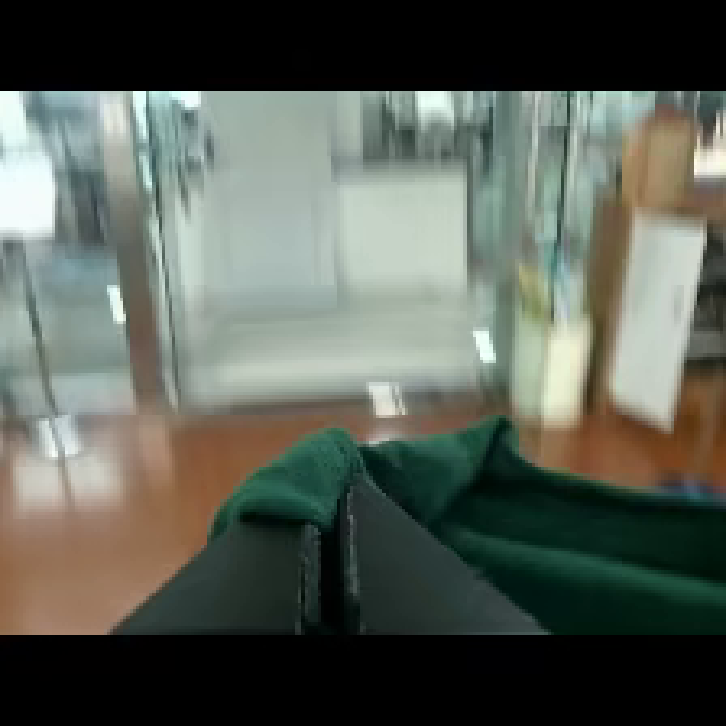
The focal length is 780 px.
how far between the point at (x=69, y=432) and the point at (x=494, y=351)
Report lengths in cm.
83.1 centimeters
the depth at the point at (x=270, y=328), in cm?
153.7 centimeters
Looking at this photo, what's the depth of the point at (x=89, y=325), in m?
1.463 meters
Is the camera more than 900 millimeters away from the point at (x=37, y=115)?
Yes
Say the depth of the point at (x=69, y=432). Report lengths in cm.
138.9 centimeters
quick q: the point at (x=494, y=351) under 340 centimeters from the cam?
Yes
